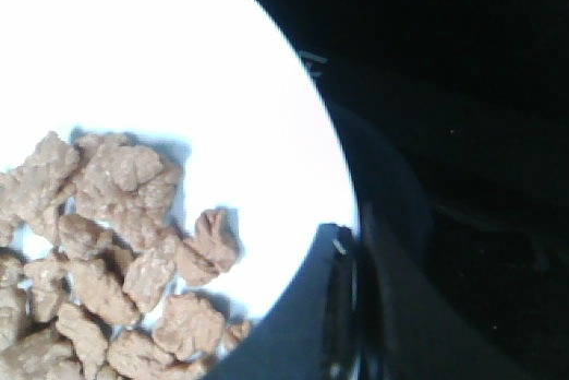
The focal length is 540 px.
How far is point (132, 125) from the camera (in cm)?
16.2
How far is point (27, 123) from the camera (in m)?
0.17
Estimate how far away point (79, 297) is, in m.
0.16
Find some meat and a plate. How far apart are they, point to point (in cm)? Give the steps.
Meat: at (190, 327), depth ~ 14.8 cm
Plate: at (132, 35), depth ~ 14.9 cm
Gap across the image ~ 8.1 cm
Depth gap = 14.9 - 14.8 = 0.1 cm
Distance = sqrt(gap across the image**2 + depth gap**2) = sqrt(8.1**2 + 0.1**2) = 8.1 cm
